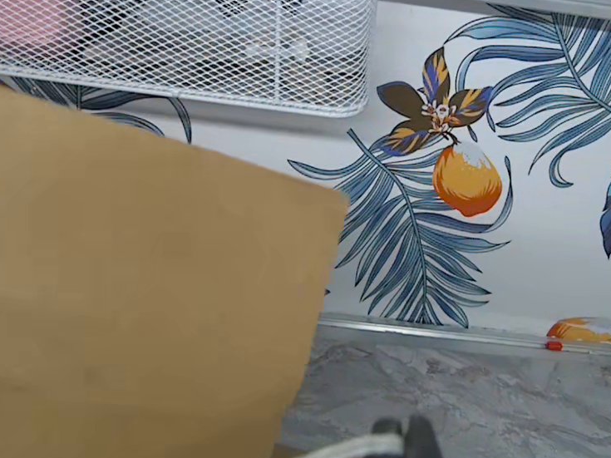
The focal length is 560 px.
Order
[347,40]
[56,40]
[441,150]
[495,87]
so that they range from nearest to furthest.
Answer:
[347,40]
[56,40]
[495,87]
[441,150]

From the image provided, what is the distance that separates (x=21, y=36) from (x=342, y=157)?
0.988 feet

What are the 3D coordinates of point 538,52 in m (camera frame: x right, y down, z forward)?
(0.222, -0.157, 0.489)

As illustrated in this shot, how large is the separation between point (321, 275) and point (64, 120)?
0.060m

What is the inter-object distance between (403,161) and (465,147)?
67 millimetres

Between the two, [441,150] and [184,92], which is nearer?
[184,92]

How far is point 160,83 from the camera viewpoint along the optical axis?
42.1 cm

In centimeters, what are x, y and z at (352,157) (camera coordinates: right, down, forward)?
(5.2, -7.3, 59.3)

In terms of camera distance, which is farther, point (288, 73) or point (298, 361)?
point (288, 73)

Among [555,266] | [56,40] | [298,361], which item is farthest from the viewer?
[555,266]

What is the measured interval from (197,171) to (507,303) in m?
0.623

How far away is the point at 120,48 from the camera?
1.351 feet

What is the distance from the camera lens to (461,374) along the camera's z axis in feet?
2.083

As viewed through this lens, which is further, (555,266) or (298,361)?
(555,266)

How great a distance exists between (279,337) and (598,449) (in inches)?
22.16

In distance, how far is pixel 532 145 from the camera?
1.797 ft

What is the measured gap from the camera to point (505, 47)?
492 millimetres

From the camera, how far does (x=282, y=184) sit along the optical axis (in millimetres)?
127

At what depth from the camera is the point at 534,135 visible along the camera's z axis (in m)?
0.541

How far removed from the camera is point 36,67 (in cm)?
43.2

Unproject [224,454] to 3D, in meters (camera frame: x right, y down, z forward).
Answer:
(-0.016, 0.043, 0.133)

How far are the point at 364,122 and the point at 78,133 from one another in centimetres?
46.8

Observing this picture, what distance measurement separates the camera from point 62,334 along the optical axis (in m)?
0.122
